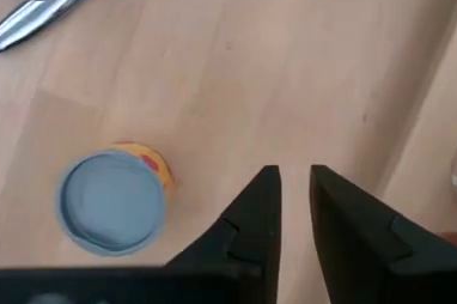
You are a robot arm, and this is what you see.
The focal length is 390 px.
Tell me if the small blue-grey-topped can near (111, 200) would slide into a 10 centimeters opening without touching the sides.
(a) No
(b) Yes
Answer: (b)
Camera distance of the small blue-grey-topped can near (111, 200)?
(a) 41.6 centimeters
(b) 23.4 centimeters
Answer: (b)
